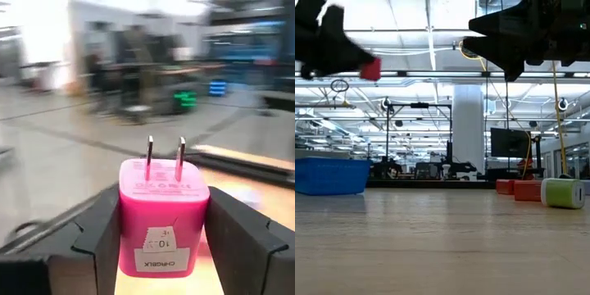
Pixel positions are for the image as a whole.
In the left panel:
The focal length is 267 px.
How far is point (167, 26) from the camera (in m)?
5.426
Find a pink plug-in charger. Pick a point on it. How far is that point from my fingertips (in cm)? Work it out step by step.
Where the fingertips would meet: at (160, 196), depth ≈ 11.0 cm
Pink plug-in charger: at (164, 217), depth ≈ 9.3 cm
Forward = object depth - fingertip depth = 9.3 - 11.0 = -1.7 cm
Right of the fingertips ≈ 0.0 cm
Down from the fingertips ≈ 0.4 cm
Total distance = √(forward² + right² + down²) = √((-1.7)² + 0.0² + 0.4²) = 1.7 cm
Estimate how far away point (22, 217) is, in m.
1.995
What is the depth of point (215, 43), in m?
5.506
